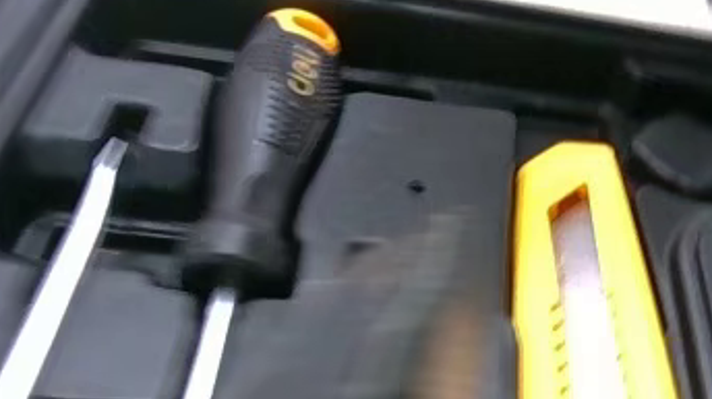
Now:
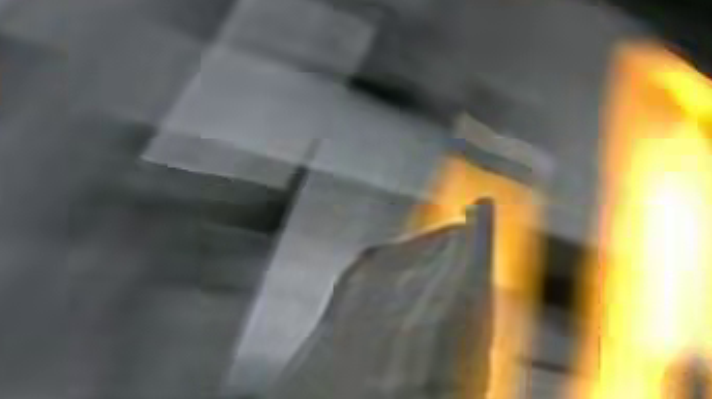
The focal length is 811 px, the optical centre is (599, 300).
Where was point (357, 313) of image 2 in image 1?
on the gripper
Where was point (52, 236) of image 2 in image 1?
out of view
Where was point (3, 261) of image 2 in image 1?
out of view
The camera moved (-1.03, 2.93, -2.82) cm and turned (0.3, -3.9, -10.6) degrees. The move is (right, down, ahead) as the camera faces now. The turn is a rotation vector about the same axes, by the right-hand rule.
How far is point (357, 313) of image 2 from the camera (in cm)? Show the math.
Match in image 1: it moves with the camera, so can't triangulate
Depth by eye ≈ 7.2 cm
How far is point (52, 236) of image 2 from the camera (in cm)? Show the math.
Match in image 1: out of view, so can't triangulate
Depth by eye ≈ 13.5 cm
